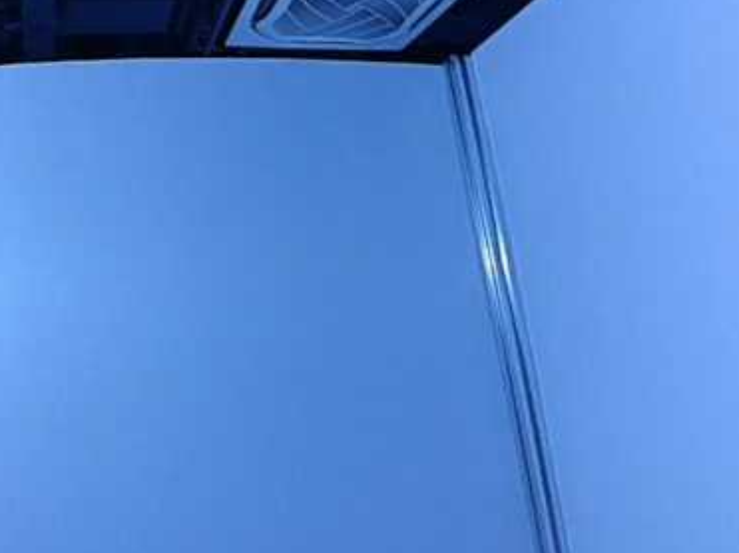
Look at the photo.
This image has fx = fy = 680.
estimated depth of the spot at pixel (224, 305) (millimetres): 731
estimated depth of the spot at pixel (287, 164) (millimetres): 788
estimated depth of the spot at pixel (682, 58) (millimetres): 603
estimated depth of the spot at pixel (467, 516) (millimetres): 795
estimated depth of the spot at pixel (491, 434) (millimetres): 828
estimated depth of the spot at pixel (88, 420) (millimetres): 653
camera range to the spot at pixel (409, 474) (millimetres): 777
